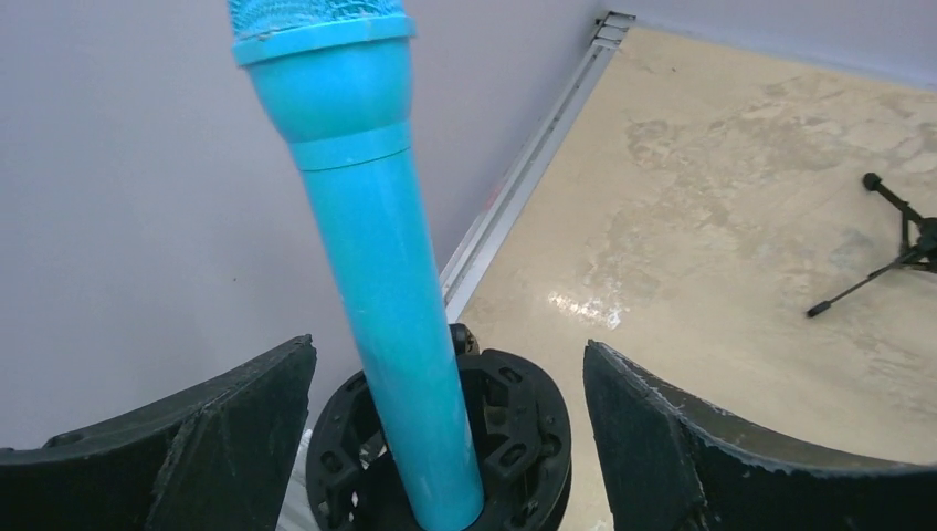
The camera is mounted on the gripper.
Is the blue microphone at (376, 254) less than 7 centimeters away from the gripper tips or not?
A: Yes
B: No
=> A
